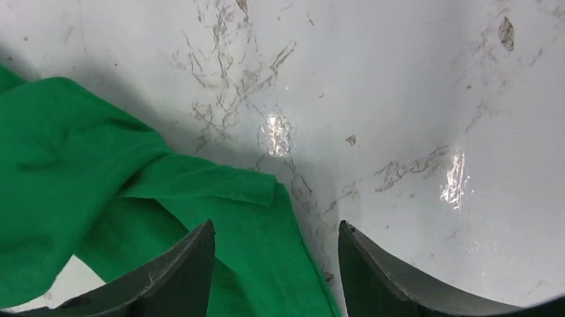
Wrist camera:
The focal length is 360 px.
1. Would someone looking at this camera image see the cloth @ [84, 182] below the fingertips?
no
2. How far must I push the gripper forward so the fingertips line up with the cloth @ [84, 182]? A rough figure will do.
0.05 m
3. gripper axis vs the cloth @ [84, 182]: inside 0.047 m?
no
